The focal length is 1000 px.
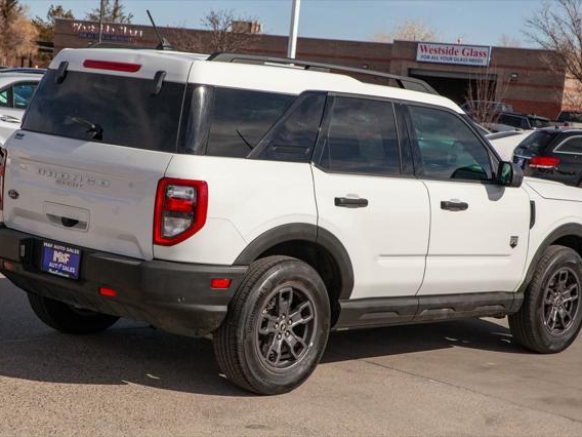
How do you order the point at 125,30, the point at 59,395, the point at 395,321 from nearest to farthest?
the point at 59,395 < the point at 395,321 < the point at 125,30

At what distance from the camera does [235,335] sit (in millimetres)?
5532

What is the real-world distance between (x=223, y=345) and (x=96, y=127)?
145 cm

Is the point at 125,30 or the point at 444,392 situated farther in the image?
the point at 125,30

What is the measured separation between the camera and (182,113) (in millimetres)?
5454

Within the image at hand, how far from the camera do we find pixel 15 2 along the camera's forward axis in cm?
6958

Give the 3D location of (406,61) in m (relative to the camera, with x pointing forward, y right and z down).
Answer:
(60.18, 6.94, -9.47)

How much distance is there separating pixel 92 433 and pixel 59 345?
1.74 meters

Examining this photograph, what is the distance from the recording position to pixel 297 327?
5961mm

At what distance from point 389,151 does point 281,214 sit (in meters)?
1.09

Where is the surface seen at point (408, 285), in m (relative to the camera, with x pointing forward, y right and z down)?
(6.51, 0.77, 0.44)

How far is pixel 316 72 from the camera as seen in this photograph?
20.2 ft

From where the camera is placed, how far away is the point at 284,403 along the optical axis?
5.72m

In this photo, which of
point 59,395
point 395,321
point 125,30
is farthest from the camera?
point 125,30

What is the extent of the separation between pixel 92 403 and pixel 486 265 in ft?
9.89

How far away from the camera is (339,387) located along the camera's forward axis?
20.3ft

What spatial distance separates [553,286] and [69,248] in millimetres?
3886

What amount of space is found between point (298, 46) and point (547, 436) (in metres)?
57.3

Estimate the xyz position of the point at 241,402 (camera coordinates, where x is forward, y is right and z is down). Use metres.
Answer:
(5.64, -0.28, 1.04)

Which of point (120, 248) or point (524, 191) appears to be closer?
point (120, 248)

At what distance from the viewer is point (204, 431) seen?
5067mm

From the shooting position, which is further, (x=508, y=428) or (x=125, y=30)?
(x=125, y=30)

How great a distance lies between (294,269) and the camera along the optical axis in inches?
226
